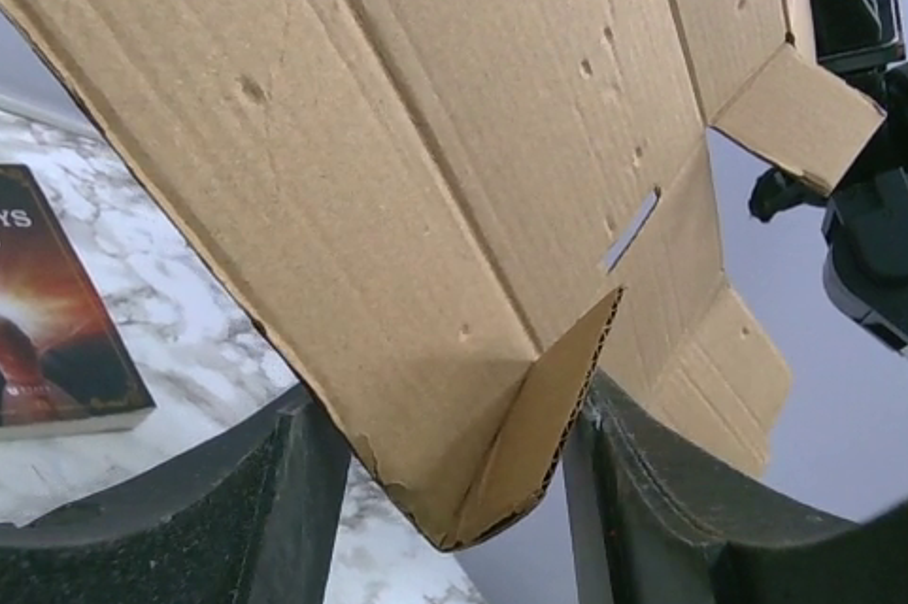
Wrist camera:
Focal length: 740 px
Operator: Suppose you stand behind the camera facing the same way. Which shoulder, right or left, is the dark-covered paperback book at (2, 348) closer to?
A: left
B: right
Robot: A
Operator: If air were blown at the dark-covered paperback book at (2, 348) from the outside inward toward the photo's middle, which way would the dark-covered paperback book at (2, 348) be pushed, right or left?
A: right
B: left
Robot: A
